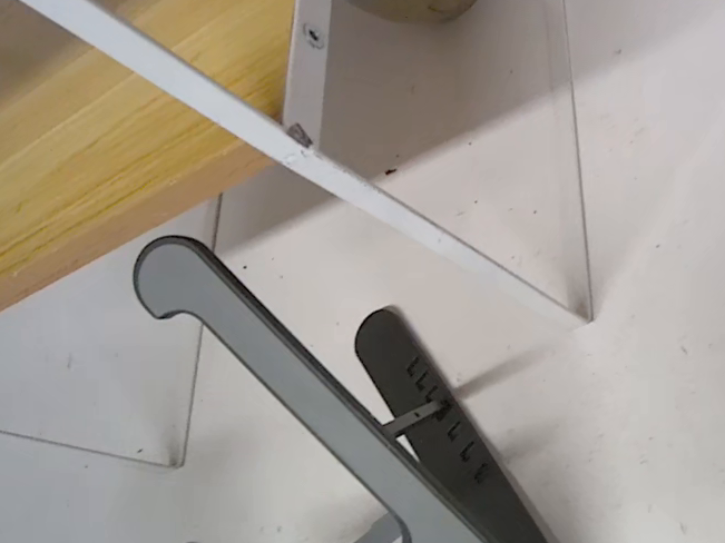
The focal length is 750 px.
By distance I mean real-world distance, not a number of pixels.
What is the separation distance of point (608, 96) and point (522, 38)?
0.266 feet

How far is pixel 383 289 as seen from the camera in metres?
0.440

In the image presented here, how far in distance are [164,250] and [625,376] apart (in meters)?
0.181

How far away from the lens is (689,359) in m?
0.290

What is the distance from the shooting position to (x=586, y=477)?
1.000ft

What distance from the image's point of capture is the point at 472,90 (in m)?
0.453

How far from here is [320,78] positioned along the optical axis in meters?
0.251

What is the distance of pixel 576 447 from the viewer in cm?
31.4

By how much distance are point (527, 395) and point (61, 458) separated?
37.0 cm

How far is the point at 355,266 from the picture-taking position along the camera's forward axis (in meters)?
0.463

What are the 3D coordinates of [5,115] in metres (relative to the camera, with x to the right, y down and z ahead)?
(-0.136, -0.058, 0.389)

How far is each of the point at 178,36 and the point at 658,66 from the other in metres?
0.212

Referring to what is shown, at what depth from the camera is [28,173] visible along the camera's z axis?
34.8 centimetres

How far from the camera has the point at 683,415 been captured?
0.283m

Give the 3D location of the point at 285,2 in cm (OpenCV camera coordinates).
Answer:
(-1.9, -7.7, 26.4)

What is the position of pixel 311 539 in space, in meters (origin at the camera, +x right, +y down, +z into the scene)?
(-0.022, 0.127, 0.406)
